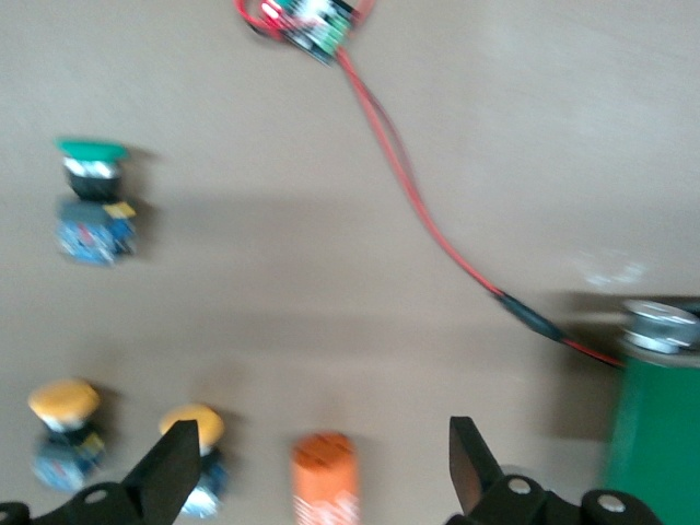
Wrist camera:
### Where along the depth axis is the surface at (581, 312), counting from the camera, in inches?
11.6

### Estimate the camera's range to the surface at (206, 53). [inches]
10.6

### Give the depth of the surface at (608, 371) relative to the camera. [inches]
12.0

### The surface at (514, 206) is how far from the camera, in inches?
11.1

### How distant is the surface at (585, 438) from the surface at (514, 206), in inches?
7.4

### Depth to the surface at (468, 147), please. [inches]
10.8

### Give me the range from the camera to the surface at (585, 438). [inches]
12.5

